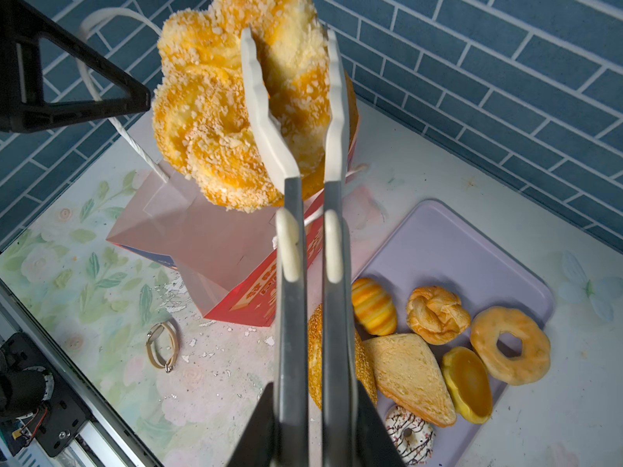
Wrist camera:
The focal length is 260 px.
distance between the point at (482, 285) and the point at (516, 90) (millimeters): 290
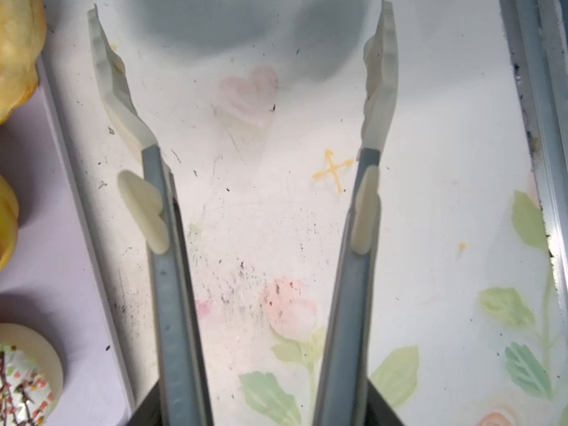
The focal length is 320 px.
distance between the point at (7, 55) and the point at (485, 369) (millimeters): 334
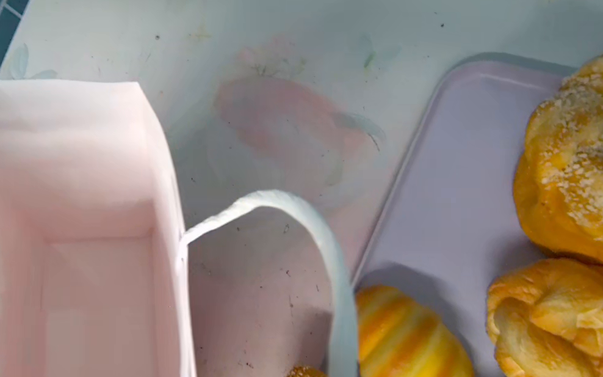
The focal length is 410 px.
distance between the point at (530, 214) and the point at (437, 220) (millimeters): 65
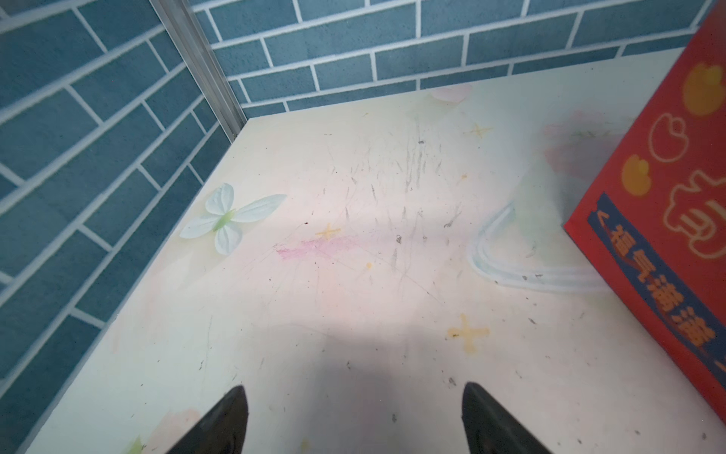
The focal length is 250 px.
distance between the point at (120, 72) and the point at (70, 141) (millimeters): 104
